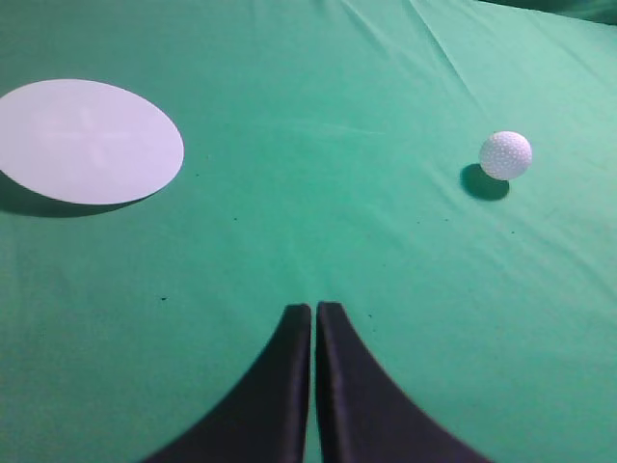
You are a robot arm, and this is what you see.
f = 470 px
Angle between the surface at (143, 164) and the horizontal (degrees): 6 deg
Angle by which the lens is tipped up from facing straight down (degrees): 44 deg
